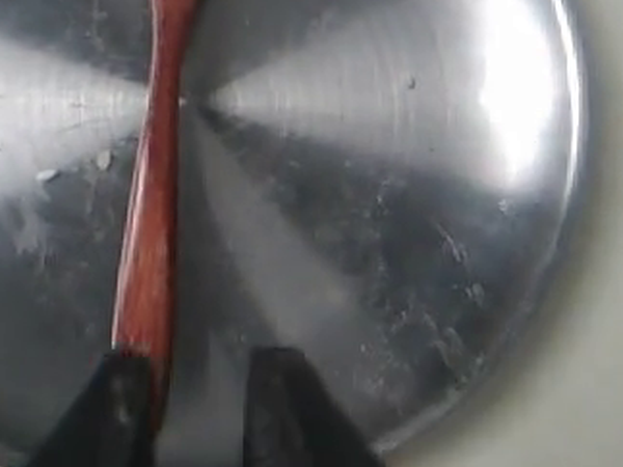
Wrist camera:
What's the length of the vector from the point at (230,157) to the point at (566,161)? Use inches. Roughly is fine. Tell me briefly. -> Taking depth into account, the point at (230,157) and the point at (566,161) are 3 inches apart.
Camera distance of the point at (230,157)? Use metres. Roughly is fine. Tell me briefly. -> From the viewpoint of this photo, the point at (230,157) is 0.24 metres away.
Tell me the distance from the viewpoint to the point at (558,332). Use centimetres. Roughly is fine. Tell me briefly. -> Seen from the camera, the point at (558,332) lies at a depth of 25 centimetres.
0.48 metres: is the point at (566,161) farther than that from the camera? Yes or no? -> no
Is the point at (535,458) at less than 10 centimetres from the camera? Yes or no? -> no
